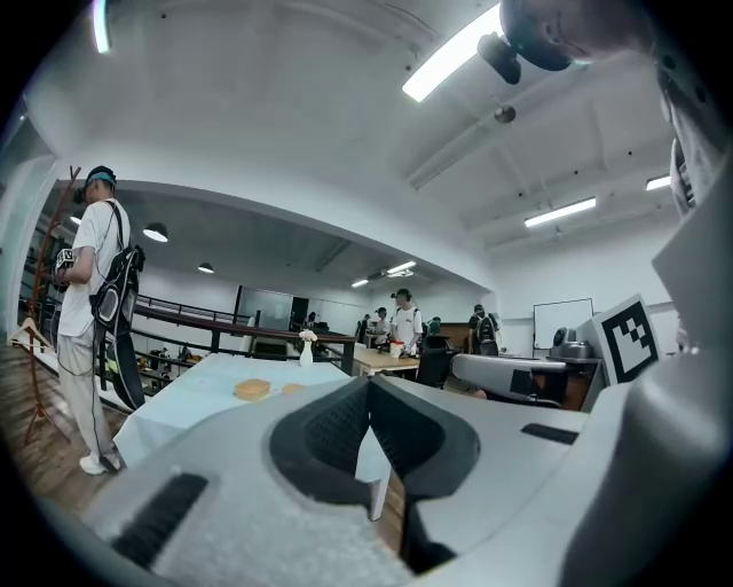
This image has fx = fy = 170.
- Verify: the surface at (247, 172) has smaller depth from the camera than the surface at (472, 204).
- yes
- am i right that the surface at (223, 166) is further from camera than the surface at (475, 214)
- no
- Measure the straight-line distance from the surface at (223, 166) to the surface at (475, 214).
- Estimated: 4.16 meters.
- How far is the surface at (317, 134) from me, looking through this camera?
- I'd estimate 1.80 meters.
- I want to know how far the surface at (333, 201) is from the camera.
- 1.79 meters, roughly.
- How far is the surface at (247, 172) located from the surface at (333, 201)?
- roughly 0.96 meters
